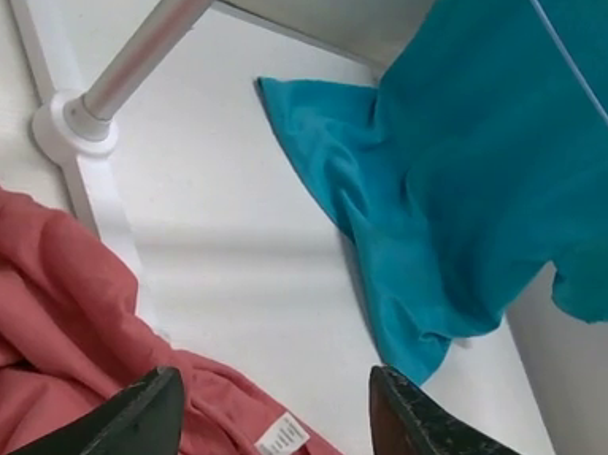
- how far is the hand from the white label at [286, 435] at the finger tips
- roughly 11.3 in
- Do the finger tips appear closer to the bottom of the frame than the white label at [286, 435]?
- no
